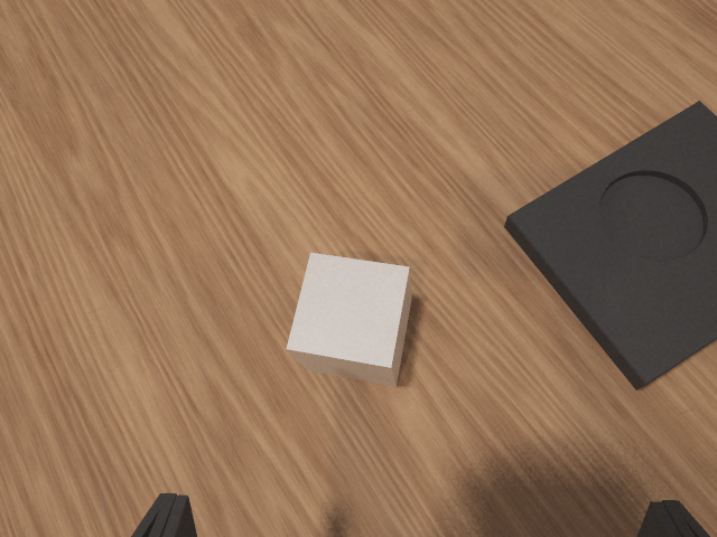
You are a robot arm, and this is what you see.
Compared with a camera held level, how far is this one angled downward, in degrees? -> 67
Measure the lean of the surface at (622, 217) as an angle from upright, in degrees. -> 90
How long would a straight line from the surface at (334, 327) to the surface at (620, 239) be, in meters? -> 0.12
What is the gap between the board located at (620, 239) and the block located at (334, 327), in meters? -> 0.05
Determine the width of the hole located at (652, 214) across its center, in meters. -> 0.04
